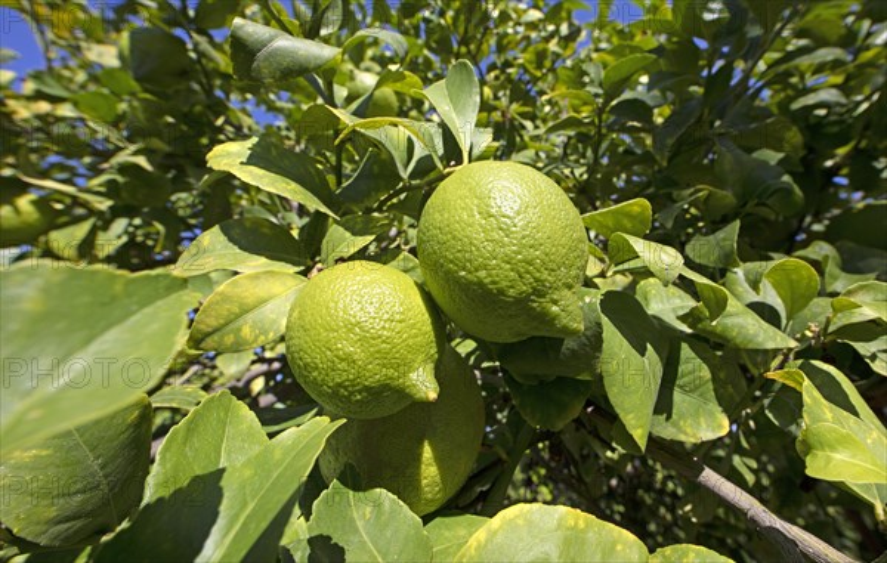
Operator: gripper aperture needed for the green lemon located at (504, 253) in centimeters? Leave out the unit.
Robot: 7
